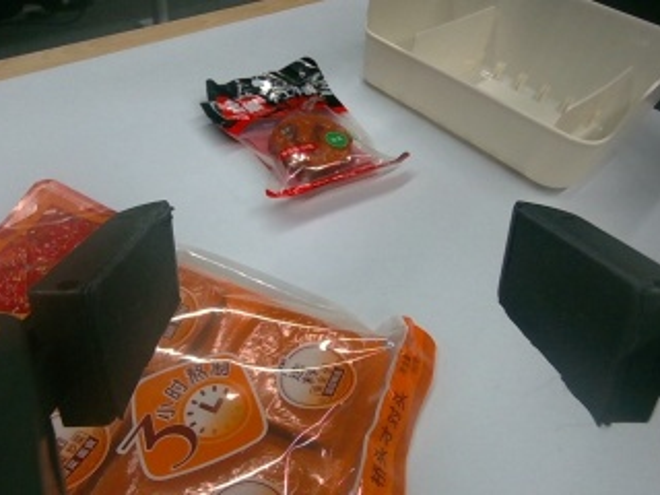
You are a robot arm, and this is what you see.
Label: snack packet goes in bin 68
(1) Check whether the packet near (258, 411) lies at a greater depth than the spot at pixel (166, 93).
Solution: no
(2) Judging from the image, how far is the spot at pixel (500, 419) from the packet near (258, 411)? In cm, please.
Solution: 12.2 cm
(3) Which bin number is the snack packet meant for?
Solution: Bin 68
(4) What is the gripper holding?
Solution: Nothing, it's open
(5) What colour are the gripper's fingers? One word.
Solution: Black
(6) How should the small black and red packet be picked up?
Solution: Grip it gently across its sides so the soft food inside isn't crushed.
